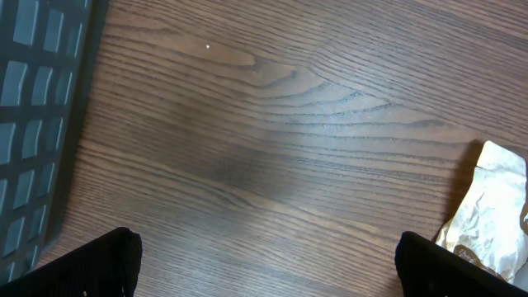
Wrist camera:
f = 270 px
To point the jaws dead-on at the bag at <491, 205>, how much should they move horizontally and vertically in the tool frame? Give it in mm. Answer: right: 208 mm, down: 82 mm
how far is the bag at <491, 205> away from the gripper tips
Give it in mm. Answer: 257 mm
